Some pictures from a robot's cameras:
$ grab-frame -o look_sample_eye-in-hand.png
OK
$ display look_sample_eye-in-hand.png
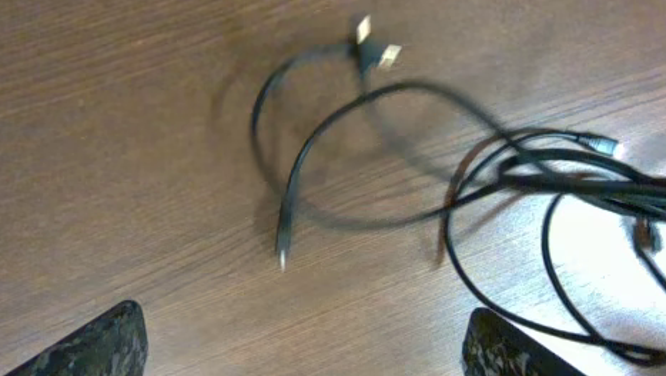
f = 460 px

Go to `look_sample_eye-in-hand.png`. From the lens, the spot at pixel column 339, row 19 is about 35.8 cm away.
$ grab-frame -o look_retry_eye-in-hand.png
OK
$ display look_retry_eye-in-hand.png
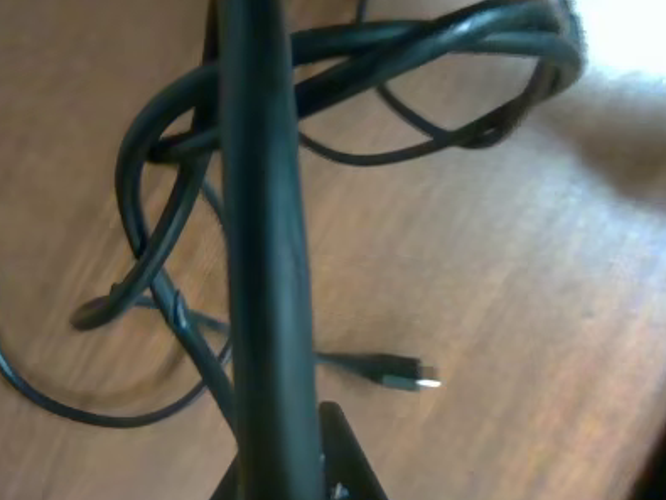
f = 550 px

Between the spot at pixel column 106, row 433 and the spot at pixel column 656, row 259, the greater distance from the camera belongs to the spot at pixel column 656, row 259.
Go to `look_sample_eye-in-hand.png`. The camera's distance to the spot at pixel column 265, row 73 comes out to 35.5 cm.
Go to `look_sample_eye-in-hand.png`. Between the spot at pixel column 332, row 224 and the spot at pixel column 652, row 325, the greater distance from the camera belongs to the spot at pixel column 652, row 325.
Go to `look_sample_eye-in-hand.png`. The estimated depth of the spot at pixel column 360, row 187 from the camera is 38.2 cm.
